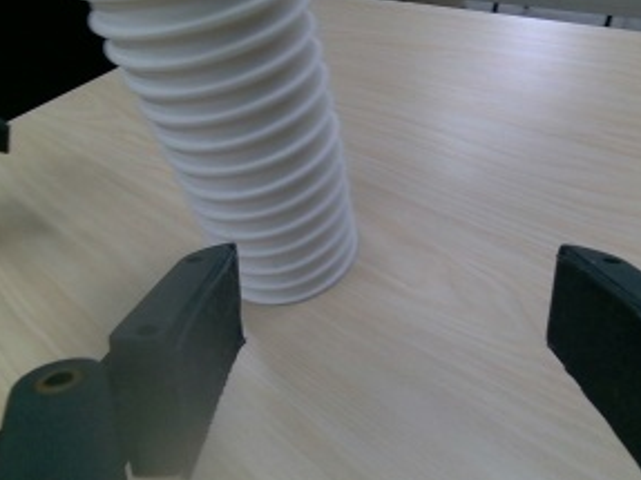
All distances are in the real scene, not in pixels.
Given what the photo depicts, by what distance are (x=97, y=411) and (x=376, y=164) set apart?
0.31 metres

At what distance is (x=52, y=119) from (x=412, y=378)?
1.517 feet

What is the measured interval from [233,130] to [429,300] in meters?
0.13

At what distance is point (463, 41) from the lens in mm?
476

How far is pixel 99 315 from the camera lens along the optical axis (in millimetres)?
294

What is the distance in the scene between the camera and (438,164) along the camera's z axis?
1.112 feet

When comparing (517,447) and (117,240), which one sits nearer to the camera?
(517,447)

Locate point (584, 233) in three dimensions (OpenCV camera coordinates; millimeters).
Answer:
(151, -4, 268)

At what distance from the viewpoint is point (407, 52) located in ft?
1.57

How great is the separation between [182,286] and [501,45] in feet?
1.52

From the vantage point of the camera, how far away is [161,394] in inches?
2.77

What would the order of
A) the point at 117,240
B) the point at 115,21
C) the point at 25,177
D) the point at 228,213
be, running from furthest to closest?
the point at 25,177 → the point at 117,240 → the point at 228,213 → the point at 115,21

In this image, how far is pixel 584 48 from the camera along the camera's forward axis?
0.42 meters

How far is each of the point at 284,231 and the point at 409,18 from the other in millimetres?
403

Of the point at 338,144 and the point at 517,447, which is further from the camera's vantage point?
the point at 338,144

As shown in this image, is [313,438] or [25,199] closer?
[313,438]

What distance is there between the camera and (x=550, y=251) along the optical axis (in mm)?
264

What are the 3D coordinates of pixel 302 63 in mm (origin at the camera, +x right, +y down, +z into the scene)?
(-7, -74, 204)

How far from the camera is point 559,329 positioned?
94 millimetres

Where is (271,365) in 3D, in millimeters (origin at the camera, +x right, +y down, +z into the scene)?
(-24, 63, 246)

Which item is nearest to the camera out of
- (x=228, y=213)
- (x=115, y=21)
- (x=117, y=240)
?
(x=115, y=21)

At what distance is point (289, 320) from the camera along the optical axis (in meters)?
0.26

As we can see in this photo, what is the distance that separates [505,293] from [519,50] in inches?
11.67
